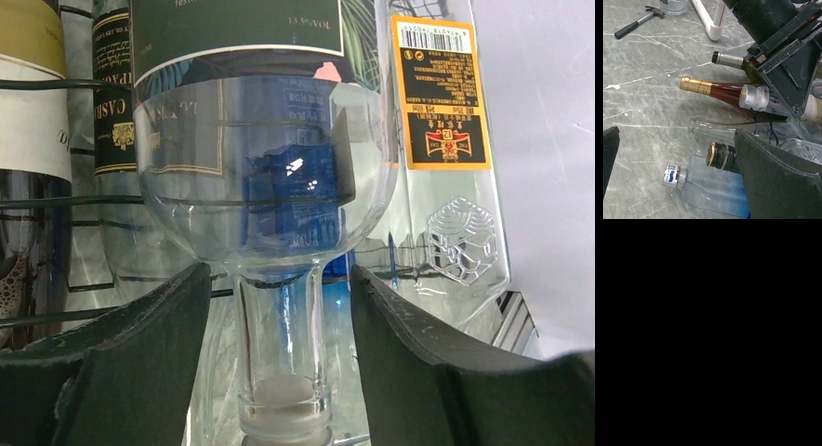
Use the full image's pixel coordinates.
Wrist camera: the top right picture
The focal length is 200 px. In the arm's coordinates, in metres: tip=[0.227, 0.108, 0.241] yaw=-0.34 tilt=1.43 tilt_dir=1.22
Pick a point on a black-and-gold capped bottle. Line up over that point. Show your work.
Black-and-gold capped bottle: at (721, 155)
Going straight down, the gripper lands at: (672, 181)
Error right in the picture ≈ 0.052 m
Error up in the picture ≈ 0.008 m
Picture right, in the arm's axes = (cos(yaw), sin(yaw)) = (cos(-0.34), sin(-0.34)) = (0.943, -0.333)
Picture up, in the arm's axes = (-sin(yaw), cos(yaw)) = (0.333, 0.943)
Move = error right * picture right + error up * picture up = 0.052 * (0.943, -0.333) + 0.008 * (0.333, 0.943) = (0.052, -0.010) m
Goal = tip + move = (0.227, 0.108) + (0.052, -0.010) = (0.279, 0.098) m
Distance to move = sqrt(0.052^2 + (-0.010)^2) = 0.053 m
Already lined up (within 0.02 m)? 0.053 >= 0.02, so no
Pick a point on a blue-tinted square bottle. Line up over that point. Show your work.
Blue-tinted square bottle: at (710, 187)
Going straight down, the gripper lands at: (672, 181)
Error right in the picture ≈ 0.051 m
Error up in the picture ≈ -0.010 m
Picture right, in the arm's axes = (cos(yaw), sin(yaw)) = (cos(-0.34), sin(-0.34)) = (0.943, -0.333)
Picture up, in the arm's axes = (-sin(yaw), cos(yaw)) = (0.333, 0.943)
Move = error right * picture right + error up * picture up = 0.051 * (0.943, -0.333) + (-0.010) * (0.333, 0.943) = (0.045, -0.026) m
Goal = tip + move = (0.227, 0.108) + (0.045, -0.026) = (0.272, 0.082) m
Distance to move = sqrt(0.045^2 + (-0.026)^2) = 0.052 m
Already lined up (within 0.02 m)? 0.052 >= 0.02, so no
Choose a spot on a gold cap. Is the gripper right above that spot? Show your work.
Gold cap: at (696, 85)
Going straight down, the gripper lands at: (672, 181)
Error right in the picture ≈ 0.041 m
Error up in the picture ≈ 0.187 m
Picture right, in the arm's axes = (cos(yaw), sin(yaw)) = (cos(-0.34), sin(-0.34)) = (0.943, -0.333)
Picture up, in the arm's axes = (-sin(yaw), cos(yaw)) = (0.333, 0.943)
Move = error right * picture right + error up * picture up = 0.041 * (0.943, -0.333) + 0.187 * (0.333, 0.943) = (0.101, 0.163) m
Goal = tip + move = (0.227, 0.108) + (0.101, 0.163) = (0.328, 0.271) m
Distance to move = sqrt(0.101^2 + 0.163^2) = 0.192 m
Lined up (within 0.02 m)? 0.192 >= 0.02, so no
